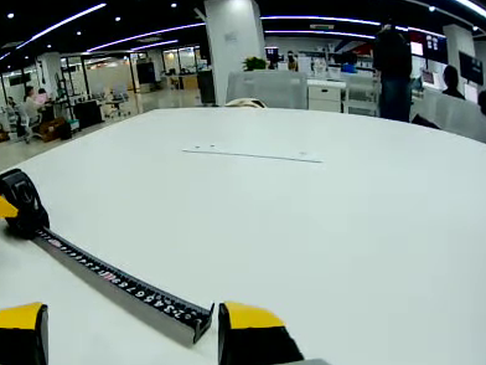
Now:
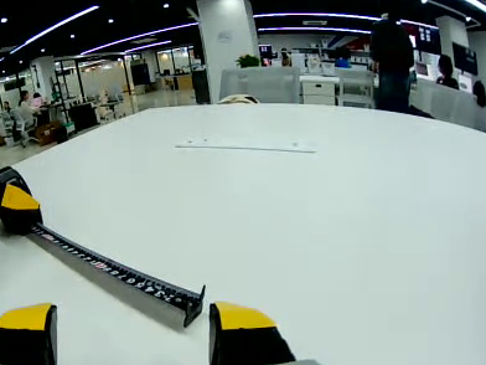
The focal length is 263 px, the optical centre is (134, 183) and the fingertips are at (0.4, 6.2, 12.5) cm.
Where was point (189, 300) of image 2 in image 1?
[199, 316]
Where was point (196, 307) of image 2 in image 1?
[205, 323]
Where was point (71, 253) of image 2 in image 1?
[78, 262]
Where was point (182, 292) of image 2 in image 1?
[192, 307]
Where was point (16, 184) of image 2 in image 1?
[23, 187]
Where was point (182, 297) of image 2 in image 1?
[192, 313]
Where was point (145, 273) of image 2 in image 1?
[155, 286]
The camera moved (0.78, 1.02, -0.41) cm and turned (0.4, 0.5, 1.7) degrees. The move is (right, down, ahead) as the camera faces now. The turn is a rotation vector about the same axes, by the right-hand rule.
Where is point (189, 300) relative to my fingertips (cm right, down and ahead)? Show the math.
Same point in image 1: (199, 316)
Lens distortion: too large to triangulate
Depth ≈ 17.1 cm
Right of the camera ≈ 3.9 cm
Down from the camera ≈ 8.3 cm
From the fingertips = (right, down, depth) - fingertips = (3.9, 8.3, 17.1) - (0.4, 6.2, 12.5) = (3.5, 2.1, 4.6) cm
Would the fingertips close on that exact spot? no
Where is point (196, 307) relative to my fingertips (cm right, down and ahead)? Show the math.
Same point in image 1: (205, 323)
Lens distortion: too large to triangulate
Depth ≈ 16.7 cm
Right of the camera ≈ 4.4 cm
Down from the camera ≈ 8.7 cm
From the fingertips = (right, down, depth) - fingertips = (4.4, 8.7, 16.7) - (0.4, 6.2, 12.5) = (4.0, 2.5, 4.2) cm
Would the fingertips close on that exact spot? no
